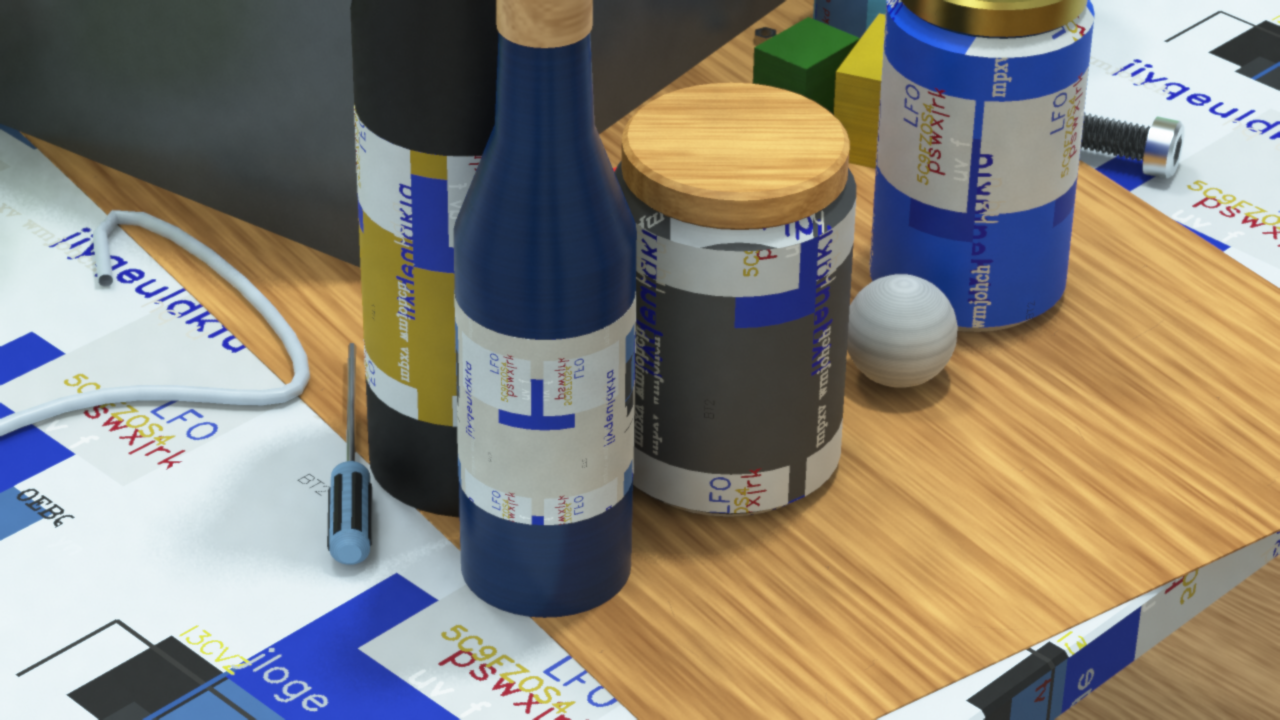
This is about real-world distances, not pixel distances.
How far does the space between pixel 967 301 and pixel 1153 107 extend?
0.211 m

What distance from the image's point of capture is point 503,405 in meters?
1.055

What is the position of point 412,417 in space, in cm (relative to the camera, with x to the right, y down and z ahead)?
(-8.0, 2.0, 113.0)

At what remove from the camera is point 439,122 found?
105.7 centimetres

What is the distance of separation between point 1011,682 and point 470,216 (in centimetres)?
24.1

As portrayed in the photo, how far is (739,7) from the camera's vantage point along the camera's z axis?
1.441m

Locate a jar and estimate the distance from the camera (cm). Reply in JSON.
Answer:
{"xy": [738, 295], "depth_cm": 109.0}

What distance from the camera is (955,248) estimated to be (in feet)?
4.018

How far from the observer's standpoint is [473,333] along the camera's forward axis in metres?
1.048

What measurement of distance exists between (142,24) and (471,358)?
0.308 meters

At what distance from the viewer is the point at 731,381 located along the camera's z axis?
1111 millimetres

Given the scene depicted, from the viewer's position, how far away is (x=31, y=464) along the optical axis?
46.18 inches

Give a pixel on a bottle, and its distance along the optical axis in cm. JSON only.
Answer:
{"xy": [545, 333], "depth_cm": 103.6}

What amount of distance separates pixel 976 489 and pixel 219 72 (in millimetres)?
350

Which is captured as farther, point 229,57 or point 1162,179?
point 1162,179

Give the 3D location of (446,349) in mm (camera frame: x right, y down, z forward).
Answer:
(-67, -4, 1108)

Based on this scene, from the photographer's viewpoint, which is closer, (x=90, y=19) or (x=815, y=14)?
(x=90, y=19)

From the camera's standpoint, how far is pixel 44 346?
123.6cm

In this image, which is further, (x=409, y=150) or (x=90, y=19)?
(x=90, y=19)
